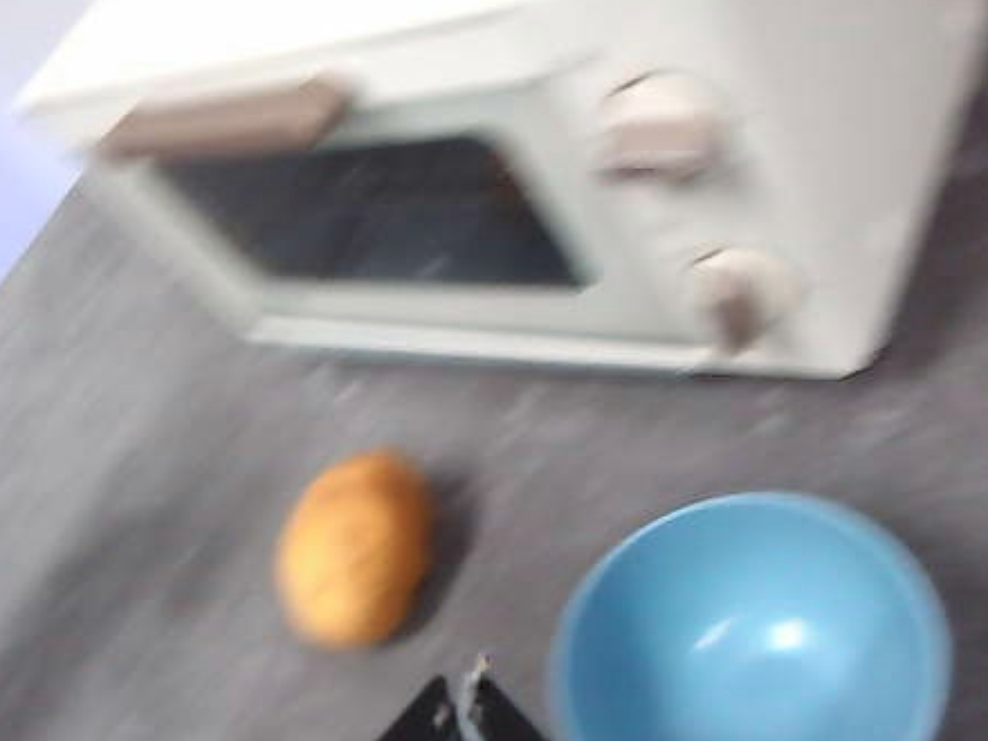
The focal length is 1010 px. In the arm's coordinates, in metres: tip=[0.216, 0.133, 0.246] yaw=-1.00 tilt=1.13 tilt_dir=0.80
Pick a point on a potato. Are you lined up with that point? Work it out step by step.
Potato: at (355, 544)
Going straight down, the gripper lands: below the picture
Offset right in the picture ≈ -0.138 m
Offset up in the picture ≈ 0.204 m
Picture right, in the arm's axes = (cos(yaw), sin(yaw)) = (cos(-1.00), sin(-1.00)) = (0.540, -0.841)
Picture up, in the arm's axes = (-sin(yaw), cos(yaw)) = (0.841, 0.540)
Move = offset right * picture right + offset up * picture up = -0.138 * (0.540, -0.841) + 0.204 * (0.841, 0.540) = (0.097, 0.226) m
Target = tip + move = (0.216, 0.133) + (0.097, 0.226) = (0.313, 0.359) m
Length of the move = sqrt(0.097^2 + 0.226^2) = 0.246 m
Lined up (within 0.02 m)? 0.246 >= 0.02, so no
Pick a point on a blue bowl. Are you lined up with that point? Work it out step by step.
Blue bowl: at (753, 654)
Going straight down, the gripper lands: below the picture
Offset right in the picture ≈ 0.012 m
Offset up in the picture ≈ 0.134 m
Picture right, in the arm's axes = (cos(yaw), sin(yaw)) = (cos(-1.00), sin(-1.00)) = (0.540, -0.841)
Picture up, in the arm's axes = (-sin(yaw), cos(yaw)) = (0.841, 0.540)
Move = offset right * picture right + offset up * picture up = 0.012 * (0.540, -0.841) + 0.134 * (0.841, 0.540) = (0.119, 0.062) m
Target = tip + move = (0.216, 0.133) + (0.119, 0.062) = (0.335, 0.195) m
Length of the move = sqrt(0.119^2 + 0.062^2) = 0.134 m
Lined up (within 0.02 m)? 0.134 >= 0.02, so no
